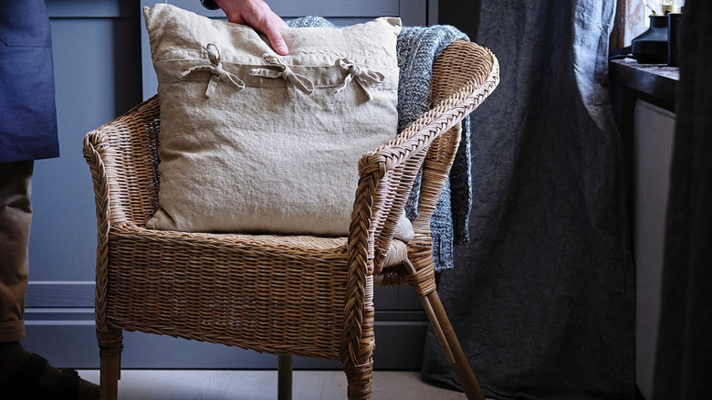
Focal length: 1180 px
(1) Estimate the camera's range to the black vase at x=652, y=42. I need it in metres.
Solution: 2.515 m
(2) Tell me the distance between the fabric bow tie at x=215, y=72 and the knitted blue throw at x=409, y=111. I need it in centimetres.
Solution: 41.6 cm
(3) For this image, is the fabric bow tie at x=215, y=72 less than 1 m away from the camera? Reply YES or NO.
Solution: NO
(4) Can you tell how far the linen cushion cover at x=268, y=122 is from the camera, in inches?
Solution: 92.5 in
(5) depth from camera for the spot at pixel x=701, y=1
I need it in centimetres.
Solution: 141.9 cm
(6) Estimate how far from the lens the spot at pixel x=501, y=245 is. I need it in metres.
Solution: 2.865 m
